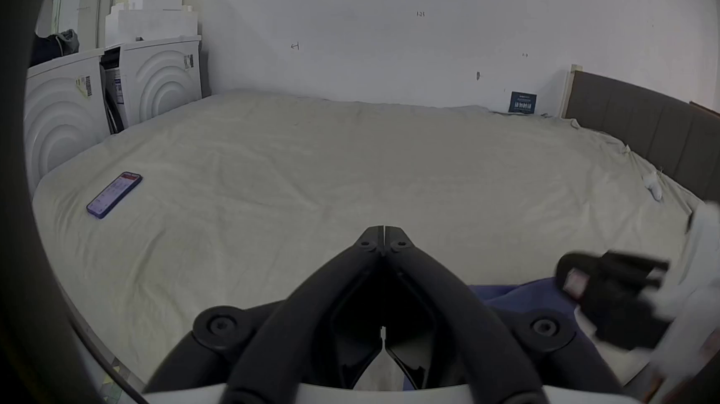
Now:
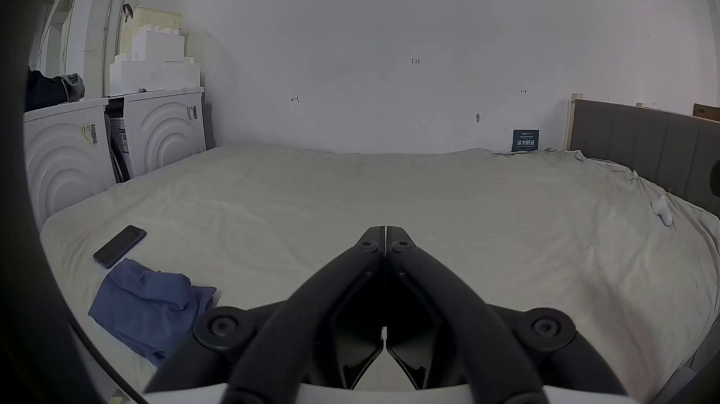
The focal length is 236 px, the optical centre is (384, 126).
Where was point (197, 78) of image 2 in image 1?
[194, 27]
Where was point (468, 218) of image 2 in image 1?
[468, 163]
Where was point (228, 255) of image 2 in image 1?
[228, 192]
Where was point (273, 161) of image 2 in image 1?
[271, 106]
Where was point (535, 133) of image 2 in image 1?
[533, 98]
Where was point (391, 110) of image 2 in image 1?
[392, 60]
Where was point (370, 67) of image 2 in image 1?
[373, 17]
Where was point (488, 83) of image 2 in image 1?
[491, 43]
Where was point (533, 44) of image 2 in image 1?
[538, 11]
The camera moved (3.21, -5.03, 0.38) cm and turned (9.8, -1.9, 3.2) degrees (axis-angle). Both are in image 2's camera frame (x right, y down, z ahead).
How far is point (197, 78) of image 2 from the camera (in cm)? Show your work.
Match in image 1: (194, 27)
Lens distortion: too large to triangulate
Depth by eye: about 111.4 cm
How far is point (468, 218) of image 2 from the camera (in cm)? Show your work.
Match in image 1: (468, 163)
Lens distortion: too large to triangulate
Depth by eye: about 53.9 cm
